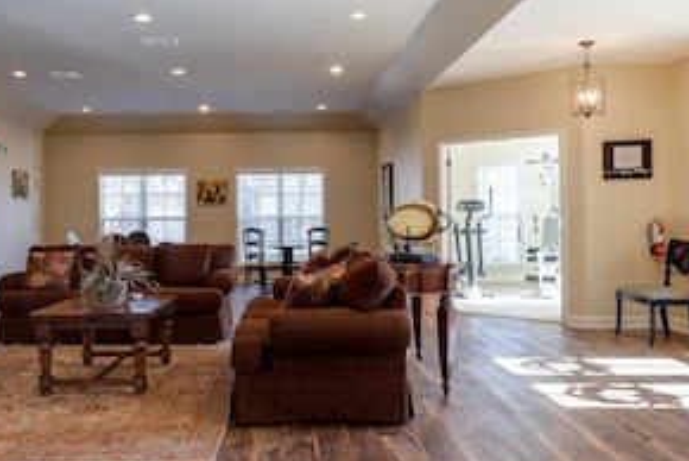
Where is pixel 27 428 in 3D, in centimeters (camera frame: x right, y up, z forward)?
(-174, -108, 366)

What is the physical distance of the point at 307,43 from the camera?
6.85 meters

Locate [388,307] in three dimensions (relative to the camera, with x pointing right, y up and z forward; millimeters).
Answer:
(232, -435, 4038)

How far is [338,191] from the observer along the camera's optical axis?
1216cm

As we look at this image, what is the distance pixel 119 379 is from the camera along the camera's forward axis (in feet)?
15.7

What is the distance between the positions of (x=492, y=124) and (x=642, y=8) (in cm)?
260

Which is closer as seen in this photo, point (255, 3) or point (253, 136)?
point (255, 3)

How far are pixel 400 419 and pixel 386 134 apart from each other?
25.2ft

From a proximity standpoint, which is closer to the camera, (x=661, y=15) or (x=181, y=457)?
(x=181, y=457)

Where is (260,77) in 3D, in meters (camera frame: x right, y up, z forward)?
(-1.07, 1.91, 8.44)

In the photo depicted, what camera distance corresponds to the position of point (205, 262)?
690 cm

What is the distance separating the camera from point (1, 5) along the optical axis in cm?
528

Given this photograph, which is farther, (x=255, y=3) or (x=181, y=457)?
(x=255, y=3)

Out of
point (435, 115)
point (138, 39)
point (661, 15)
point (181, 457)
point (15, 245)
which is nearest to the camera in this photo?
point (181, 457)

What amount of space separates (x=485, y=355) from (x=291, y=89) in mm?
4911

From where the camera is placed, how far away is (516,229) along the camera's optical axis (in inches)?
456

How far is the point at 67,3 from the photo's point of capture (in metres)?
5.29

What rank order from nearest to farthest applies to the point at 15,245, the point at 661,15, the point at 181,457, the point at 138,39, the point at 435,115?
the point at 181,457 < the point at 661,15 < the point at 138,39 < the point at 435,115 < the point at 15,245

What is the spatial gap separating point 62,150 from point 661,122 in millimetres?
9234

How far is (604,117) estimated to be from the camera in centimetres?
708

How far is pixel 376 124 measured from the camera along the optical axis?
11648 mm

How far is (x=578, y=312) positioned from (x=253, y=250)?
20.4ft

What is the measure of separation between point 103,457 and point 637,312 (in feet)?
18.8
